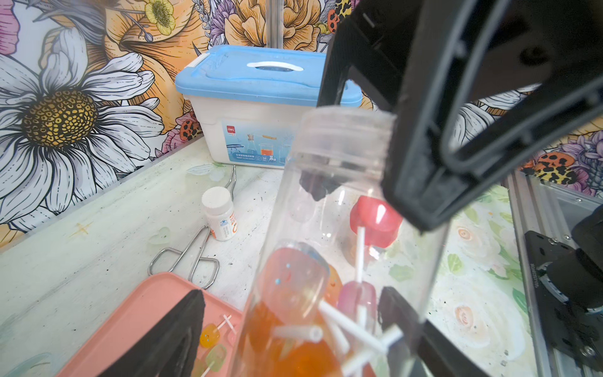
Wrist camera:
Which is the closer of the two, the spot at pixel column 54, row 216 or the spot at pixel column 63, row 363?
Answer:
The spot at pixel column 63, row 363.
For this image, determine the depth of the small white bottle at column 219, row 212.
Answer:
0.320 m.
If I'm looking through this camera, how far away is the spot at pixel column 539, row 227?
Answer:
0.420 m.
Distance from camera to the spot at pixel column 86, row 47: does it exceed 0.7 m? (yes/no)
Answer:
No.
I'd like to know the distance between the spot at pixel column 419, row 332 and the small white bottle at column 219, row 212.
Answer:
0.300 m.
